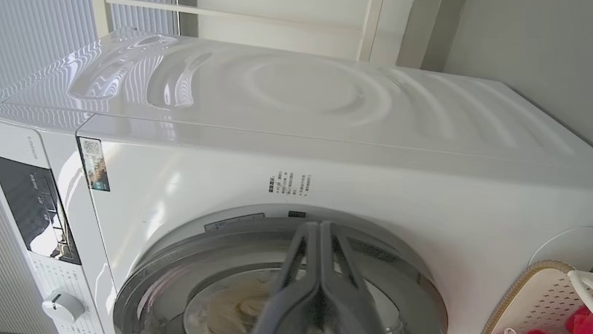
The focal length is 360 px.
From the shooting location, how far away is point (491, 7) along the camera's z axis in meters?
0.953

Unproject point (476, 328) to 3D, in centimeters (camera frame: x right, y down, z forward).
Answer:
(29.7, 26.6, 55.5)

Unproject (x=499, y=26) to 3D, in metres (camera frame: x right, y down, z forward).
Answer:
(0.505, -0.349, 0.906)

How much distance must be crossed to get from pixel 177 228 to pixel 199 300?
0.124m

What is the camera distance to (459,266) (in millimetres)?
488

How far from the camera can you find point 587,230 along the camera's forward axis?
463 millimetres

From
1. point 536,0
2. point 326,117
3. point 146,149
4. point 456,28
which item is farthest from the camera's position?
point 456,28

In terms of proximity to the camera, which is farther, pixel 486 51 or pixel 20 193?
pixel 486 51

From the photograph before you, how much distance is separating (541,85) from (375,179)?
538mm

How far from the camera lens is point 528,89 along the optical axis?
76.4 centimetres

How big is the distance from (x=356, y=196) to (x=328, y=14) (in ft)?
3.444

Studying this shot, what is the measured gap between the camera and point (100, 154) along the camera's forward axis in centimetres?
41.4

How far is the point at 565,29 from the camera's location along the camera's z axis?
680 mm

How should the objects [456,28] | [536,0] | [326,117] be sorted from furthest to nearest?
[456,28], [536,0], [326,117]

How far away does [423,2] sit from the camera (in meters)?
1.242

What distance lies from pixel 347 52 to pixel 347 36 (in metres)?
0.054

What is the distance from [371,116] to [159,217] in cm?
34.0

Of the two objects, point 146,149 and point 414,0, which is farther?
point 414,0

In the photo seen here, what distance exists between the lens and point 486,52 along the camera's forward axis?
0.952 m

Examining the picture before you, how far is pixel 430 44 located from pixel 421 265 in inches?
35.63

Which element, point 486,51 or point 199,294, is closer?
point 199,294

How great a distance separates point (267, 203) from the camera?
437mm

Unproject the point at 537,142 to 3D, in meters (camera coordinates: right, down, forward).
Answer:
(0.378, -0.039, 0.552)
